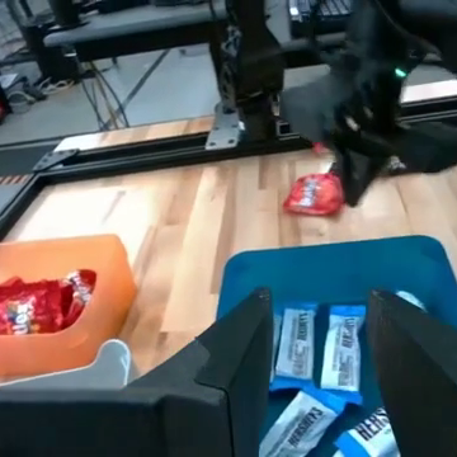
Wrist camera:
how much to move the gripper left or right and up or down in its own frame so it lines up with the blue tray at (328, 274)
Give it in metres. Aligning the claw with the blue tray at (328, 274) in the gripper's own frame takes 0.030 metres to the right and 0.108 metres down.
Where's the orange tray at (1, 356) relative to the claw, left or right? left
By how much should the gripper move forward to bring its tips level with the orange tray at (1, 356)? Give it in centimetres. About 19.0 centimetres along the axis.
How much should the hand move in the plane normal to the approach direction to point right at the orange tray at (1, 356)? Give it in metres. Move 0.248 metres to the left and 0.160 metres down.
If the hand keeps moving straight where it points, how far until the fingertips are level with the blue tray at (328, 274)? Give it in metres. 0.242 metres in the pointing direction.
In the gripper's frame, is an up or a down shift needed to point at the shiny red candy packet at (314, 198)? You'd move down.
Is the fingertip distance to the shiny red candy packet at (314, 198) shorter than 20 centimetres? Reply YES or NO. NO.
